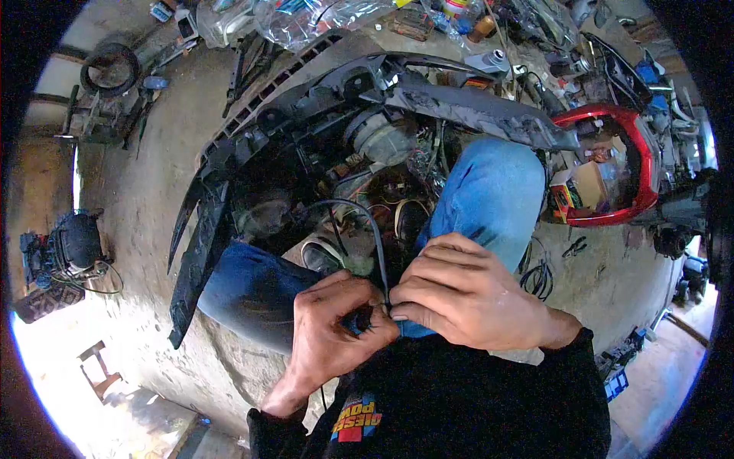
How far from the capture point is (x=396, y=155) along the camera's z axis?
8.56 inches

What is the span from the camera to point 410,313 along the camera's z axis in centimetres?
19.6

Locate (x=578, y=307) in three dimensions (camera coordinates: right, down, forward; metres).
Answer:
(1.005, 0.364, 0.725)

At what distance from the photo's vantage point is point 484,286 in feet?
0.52

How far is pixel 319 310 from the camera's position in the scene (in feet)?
0.61

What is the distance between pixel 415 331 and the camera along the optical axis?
236 mm

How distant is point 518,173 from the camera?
20.3cm

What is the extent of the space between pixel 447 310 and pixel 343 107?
0.612ft

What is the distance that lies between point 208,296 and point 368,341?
0.21 m

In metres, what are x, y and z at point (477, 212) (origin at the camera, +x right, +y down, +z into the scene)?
(0.128, -0.021, 0.251)

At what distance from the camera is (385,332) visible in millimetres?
188

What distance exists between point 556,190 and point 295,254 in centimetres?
88.1

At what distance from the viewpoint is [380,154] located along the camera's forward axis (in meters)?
0.22

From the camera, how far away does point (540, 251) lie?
653 mm

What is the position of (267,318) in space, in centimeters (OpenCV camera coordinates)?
(-14.3, 12.5, 29.7)

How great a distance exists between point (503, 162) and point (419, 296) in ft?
0.53
